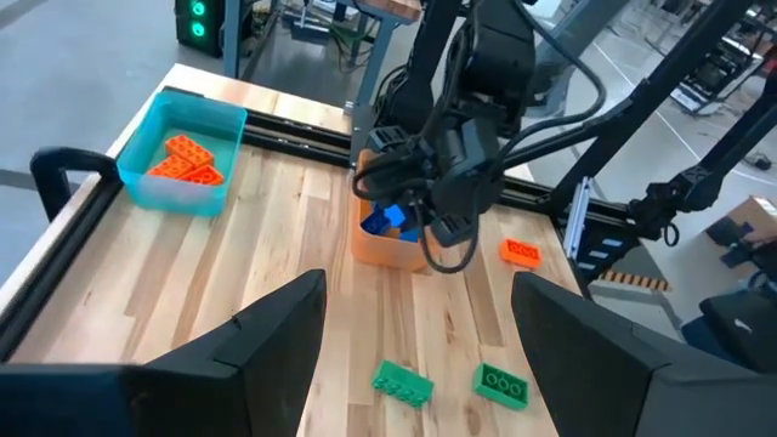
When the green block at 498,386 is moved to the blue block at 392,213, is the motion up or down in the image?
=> Up.
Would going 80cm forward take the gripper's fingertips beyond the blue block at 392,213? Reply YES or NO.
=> YES.
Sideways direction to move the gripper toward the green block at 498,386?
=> Right.
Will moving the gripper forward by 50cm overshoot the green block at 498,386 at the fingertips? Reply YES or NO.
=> YES.
